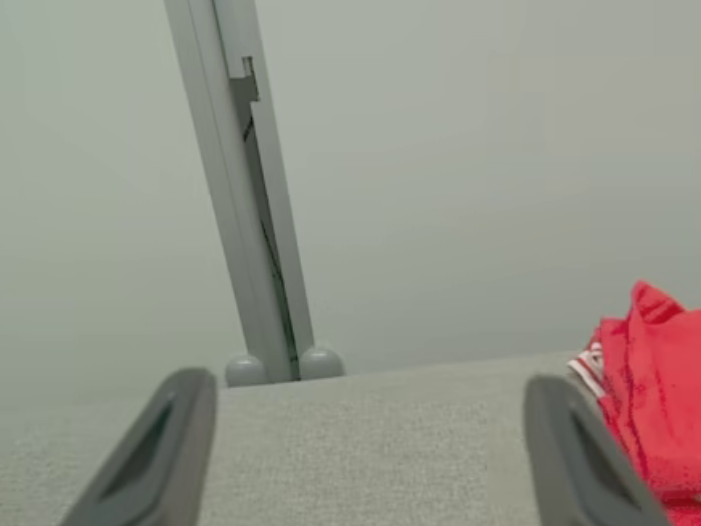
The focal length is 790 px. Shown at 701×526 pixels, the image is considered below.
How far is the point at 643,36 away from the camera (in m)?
0.608

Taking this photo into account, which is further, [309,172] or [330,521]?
[309,172]

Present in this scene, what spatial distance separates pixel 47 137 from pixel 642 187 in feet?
1.600

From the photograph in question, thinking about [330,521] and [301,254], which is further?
[301,254]

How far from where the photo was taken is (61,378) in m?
0.742

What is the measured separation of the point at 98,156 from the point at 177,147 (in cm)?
6.6

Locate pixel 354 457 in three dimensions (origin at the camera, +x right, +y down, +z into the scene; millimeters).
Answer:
(1, 85, 338)

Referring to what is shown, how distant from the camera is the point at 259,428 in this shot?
378mm

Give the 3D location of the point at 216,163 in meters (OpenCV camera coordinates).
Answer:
(-0.111, -0.081, 0.666)

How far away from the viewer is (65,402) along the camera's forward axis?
0.750 metres

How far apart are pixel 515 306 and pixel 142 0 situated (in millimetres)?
389

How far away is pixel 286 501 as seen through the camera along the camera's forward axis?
31.2 cm

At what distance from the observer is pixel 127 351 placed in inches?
28.70

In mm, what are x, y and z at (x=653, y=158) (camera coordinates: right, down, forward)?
(245, -84, 639)

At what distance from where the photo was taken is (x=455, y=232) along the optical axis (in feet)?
2.205

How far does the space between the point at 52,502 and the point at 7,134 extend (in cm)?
41.6

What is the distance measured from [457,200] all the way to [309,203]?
0.406 feet

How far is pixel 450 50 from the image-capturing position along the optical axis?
0.620m

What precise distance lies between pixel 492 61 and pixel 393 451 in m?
0.379

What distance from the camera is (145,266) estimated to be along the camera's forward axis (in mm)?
697
